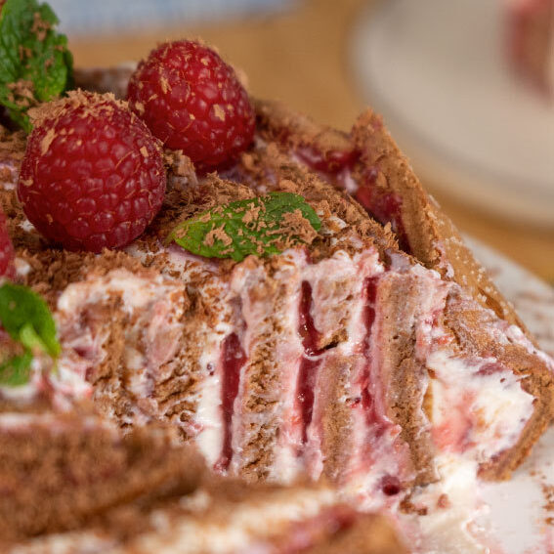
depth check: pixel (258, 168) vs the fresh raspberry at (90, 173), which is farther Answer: pixel (258, 168)
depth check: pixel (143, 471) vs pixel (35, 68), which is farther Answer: pixel (35, 68)
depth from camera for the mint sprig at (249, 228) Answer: 18.1 centimetres
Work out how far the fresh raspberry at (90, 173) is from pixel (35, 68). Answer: 3.5 centimetres
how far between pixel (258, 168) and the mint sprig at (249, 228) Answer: 2.1 centimetres
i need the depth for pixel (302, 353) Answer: 18.8 centimetres
